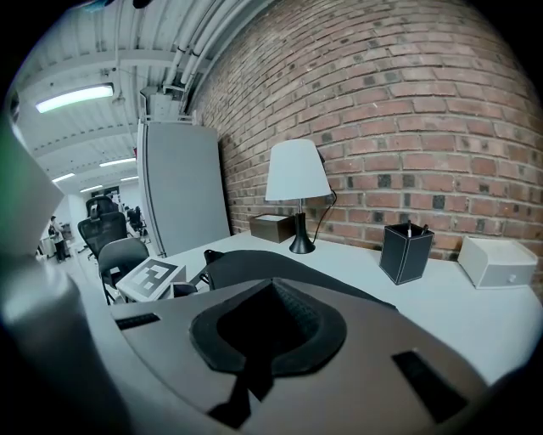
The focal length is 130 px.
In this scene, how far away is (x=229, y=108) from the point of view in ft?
2.602

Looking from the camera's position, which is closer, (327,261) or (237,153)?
(327,261)

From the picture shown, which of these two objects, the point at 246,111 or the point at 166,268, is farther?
the point at 246,111

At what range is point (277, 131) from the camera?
566mm

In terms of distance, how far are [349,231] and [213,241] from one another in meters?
0.894

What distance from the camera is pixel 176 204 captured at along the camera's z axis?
0.705 metres

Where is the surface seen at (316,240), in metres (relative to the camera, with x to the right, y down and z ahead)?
(0.184, 0.105, 0.523)

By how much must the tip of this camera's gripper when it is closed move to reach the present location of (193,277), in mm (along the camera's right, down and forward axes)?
(-244, 142, 241)

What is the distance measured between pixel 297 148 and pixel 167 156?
31.71 inches

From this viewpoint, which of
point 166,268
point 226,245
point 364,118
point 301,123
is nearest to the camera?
point 166,268

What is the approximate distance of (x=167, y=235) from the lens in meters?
0.674

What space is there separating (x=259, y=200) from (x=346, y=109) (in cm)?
62.4

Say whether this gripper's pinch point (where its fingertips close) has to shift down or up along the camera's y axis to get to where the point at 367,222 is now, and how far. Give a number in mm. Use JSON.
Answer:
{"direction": "up", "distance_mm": 32}

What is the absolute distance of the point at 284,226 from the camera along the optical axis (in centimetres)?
55.8

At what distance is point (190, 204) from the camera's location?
77.6 cm

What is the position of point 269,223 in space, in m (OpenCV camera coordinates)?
(-0.014, 0.034, 0.554)

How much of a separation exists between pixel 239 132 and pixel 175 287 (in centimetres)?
93.4

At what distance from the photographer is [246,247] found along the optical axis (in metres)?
0.537

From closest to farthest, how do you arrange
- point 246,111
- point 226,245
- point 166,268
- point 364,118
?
1. point 166,268
2. point 364,118
3. point 226,245
4. point 246,111

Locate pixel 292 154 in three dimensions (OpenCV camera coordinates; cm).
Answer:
(5.5, -17.5, 33.9)

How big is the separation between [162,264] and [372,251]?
1.779ft

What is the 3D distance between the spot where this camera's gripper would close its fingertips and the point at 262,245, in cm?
43.9

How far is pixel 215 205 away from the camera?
3.010 feet

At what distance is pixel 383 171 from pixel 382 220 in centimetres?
16.1

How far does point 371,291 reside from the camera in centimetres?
21.8

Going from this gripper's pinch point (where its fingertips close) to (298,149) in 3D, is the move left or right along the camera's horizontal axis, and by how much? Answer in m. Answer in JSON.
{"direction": "right", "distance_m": 0.079}

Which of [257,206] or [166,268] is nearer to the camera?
[166,268]
